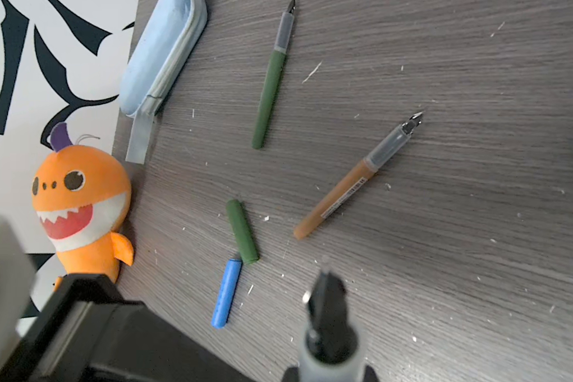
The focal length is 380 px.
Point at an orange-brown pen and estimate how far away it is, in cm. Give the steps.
Location: (352, 179)
Endpoints: (297, 238), (423, 112)
Apparent span = sqrt((423 - 297)^2 + (238 - 112)^2) = 178 px
Real span ≈ 12.3 cm
Distance = focal length * real span / apparent span = 380 * 12.3 / 178 = 26.3 cm
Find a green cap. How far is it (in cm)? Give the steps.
Location: (242, 231)
Endpoints: (231, 200), (252, 262)
Apparent span = sqrt((252 - 231)^2 + (262 - 200)^2) = 65 px
Real span ≈ 5.7 cm
Distance = focal length * real span / apparent span = 380 * 5.7 / 65 = 33.3 cm
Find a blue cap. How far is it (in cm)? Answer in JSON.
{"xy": [226, 293], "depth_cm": 32.8}
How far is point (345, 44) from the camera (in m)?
0.28
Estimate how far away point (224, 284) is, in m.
0.33
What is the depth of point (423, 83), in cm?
22.9
